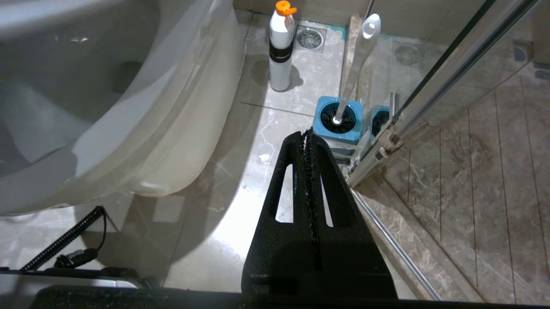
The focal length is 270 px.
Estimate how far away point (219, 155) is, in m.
0.74
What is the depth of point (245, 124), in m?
0.78
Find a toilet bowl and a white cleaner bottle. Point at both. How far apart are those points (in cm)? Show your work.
Toilet bowl: at (121, 73), depth ≈ 57.7 cm
White cleaner bottle: at (281, 24), depth ≈ 60.1 cm
Gap in the image plane ≈ 36.0 cm
Depth gap = 60.1 − 57.7 = 2.4 cm
Distance = √(gap in the image plane² + depth gap²) = √(36.0² + 2.4²) = 36.1 cm
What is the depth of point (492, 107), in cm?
77.9
